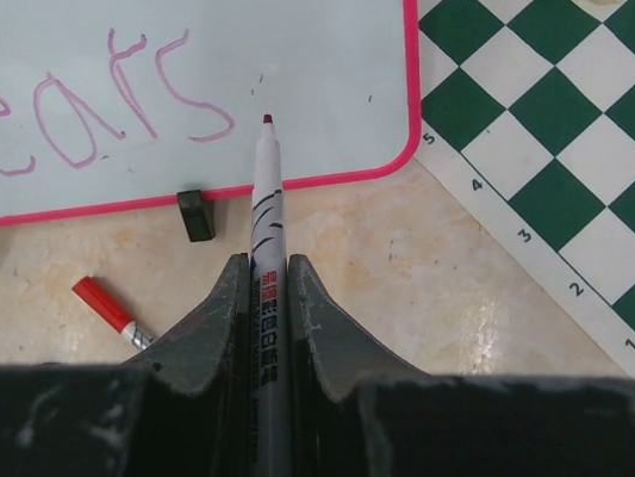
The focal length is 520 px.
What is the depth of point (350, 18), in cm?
22.4
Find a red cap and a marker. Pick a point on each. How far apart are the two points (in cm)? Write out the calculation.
Red cap: pixel (89, 291), depth ≈ 29.5 cm
Marker: pixel (268, 261), depth ≈ 12.8 cm
Difference across the image ≈ 11.6 cm
Depth difference = 29.5 - 12.8 = 16.7 cm
Straight-line distance = sqrt(difference across the image^2 + depth difference^2) = sqrt(11.6^2 + 16.7^2) = 20.3 cm
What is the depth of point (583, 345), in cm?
26.3
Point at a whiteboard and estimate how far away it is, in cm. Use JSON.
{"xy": [48, 53], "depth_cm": 23.7}
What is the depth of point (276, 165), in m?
0.164
